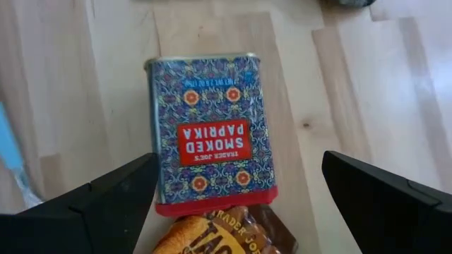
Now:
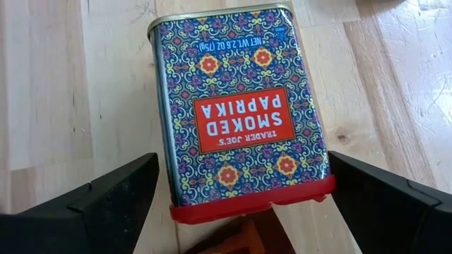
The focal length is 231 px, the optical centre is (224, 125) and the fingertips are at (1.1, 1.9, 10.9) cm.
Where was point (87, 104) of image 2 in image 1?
[100, 100]
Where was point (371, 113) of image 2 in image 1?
[329, 107]
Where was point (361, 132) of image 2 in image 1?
[321, 122]
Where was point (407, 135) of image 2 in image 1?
[355, 123]
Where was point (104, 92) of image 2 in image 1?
[113, 90]
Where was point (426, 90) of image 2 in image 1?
[371, 87]
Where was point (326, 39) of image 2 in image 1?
[297, 45]
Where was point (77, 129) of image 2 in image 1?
[92, 120]
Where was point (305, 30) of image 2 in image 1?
[280, 38]
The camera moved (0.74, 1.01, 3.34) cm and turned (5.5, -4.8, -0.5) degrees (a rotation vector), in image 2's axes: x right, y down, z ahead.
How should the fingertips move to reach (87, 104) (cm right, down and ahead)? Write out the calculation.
Same point in image 1: (100, 100)
Lens distortion: small
Corrected for the turn = (100, 100) rotated by (-5.5, 4.8, 0.5) degrees = (125, 122)
Shift in x = 125 - 87 = 38 px
Pixels from centre = 125 - 224 = -99 px
Depth = (focal length × move right - pixels from centre × move ahead) / shift = (231 × 0.74 - (-99) × 3.34) / 38 = (170.94 - (-330.66)) / 38 = 501.6 / 38 = 13.2 cm
Right of the camera = (x - centre x) × depth / focal length = (87 - 224) × 13.2 / 231 = -7.8 cm
Down from the camera = (y - centre y) × depth / focal length = (104 - 125) × 13.2 / 231 = -1.2 cm
From the fingertips = (right, down, depth) - fingertips = (-7.8, -1.2, 13.2) - (1.1, 1.9, 10.9) = (-8.9, -3.1, 2.3) cm
Would the fingertips close on that exact spot? no
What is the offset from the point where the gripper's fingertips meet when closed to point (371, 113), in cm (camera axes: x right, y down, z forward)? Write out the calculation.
Same point in image 1: (329, 107)
Lens distortion: small
Corrected for the turn = (329, 107) rotated by (-5.5, 4.8, 0.5) degrees = (353, 130)
Shift in x = 353 - 371 = -18 px
Pixels from centre = 353 - 224 = 129 px
Depth = (focal length × move right - pixels from centre × move ahead) / shift = (231 × 0.74 - 129 × 3.34) / (-18) = (170.94 - 430.86) / (-18) = -259.92 / (-18) = 14.4 cm
Right of the camera = (x - centre x) × depth / focal length = (371 - 224) × 14.4 / 231 = 9.2 cm
Down from the camera = (y - centre y) × depth / focal length = (113 - 125) × 14.4 / 231 = -0.7 cm
From the fingertips = (right, down, depth) - fingertips = (9.2, -0.7, 14.4) - (1.1, 1.9, 10.9) = (8.1, -2.6, 3.5) cm
Would the fingertips close on that exact spot? no
